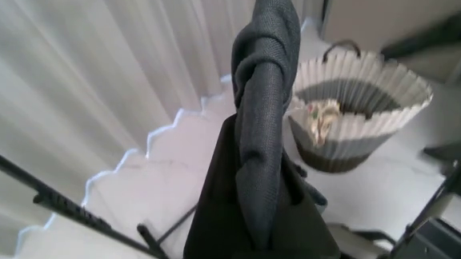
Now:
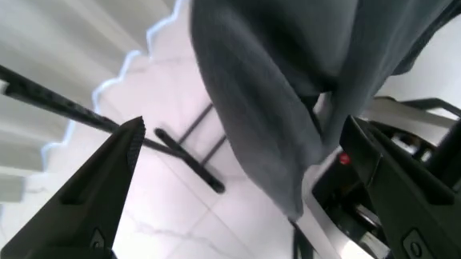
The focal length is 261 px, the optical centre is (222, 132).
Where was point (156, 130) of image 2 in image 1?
[139, 227]
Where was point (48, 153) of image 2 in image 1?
[25, 236]
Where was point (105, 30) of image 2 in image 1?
[113, 131]
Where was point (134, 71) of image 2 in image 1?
[130, 167]
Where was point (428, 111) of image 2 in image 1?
[375, 242]
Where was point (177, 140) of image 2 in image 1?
[157, 238]
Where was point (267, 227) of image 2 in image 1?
out of view
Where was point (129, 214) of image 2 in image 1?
out of view
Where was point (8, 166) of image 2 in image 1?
out of view
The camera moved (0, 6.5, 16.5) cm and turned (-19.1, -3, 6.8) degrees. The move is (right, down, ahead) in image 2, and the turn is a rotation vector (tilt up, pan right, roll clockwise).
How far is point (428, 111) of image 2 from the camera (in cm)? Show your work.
Match in image 1: (375, 242)
Lens distortion: small
With the camera's turn undone = (375, 242) rotated by (19.1, 3, -6.8) degrees = (389, 133)
Shift in x = 389 - 428 = -39 px
Pixels from centre = 389 - 222 = 167 px
Depth = (focal length · move right - pixels from centre · move ahead) / shift = (261 · 0 - 167 · 16.5) / (-39) = (0 - 2755.5) / (-39) = -2755.5 / (-39) = 70.7 cm
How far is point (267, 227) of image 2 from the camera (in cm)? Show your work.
Match in image 1: out of view, so can't triangulate
Depth by eye ≈ 94.8 cm
